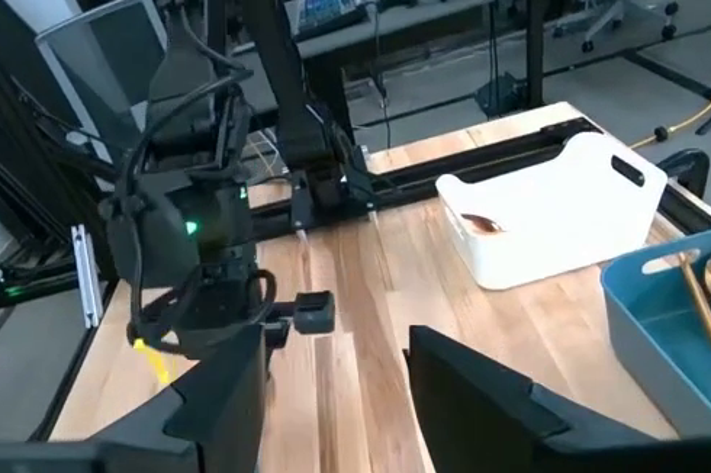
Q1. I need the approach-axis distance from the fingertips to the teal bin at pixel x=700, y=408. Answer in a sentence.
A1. For the fingertips to be even with the teal bin at pixel x=700, y=408, the arm must advance 14.7 cm.

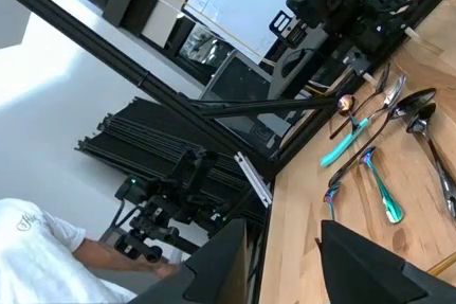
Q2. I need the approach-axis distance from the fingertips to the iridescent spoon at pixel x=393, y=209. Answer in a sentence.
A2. For the fingertips to be even with the iridescent spoon at pixel x=393, y=209, the arm must advance 24.2 cm.

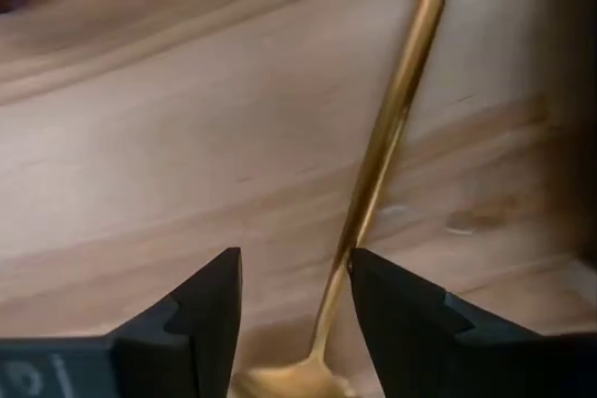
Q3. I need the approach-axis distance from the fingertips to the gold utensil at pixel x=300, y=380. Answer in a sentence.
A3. For the fingertips to be even with the gold utensil at pixel x=300, y=380, the arm must advance 1.3 cm.

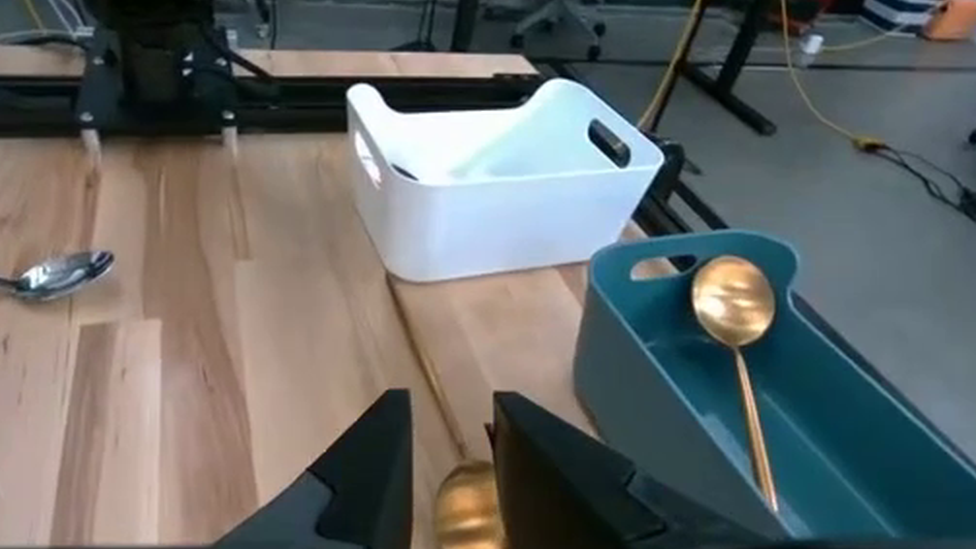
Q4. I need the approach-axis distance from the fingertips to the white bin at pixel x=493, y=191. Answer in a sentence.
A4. For the fingertips to be even with the white bin at pixel x=493, y=191, the arm must advance 28.2 cm.

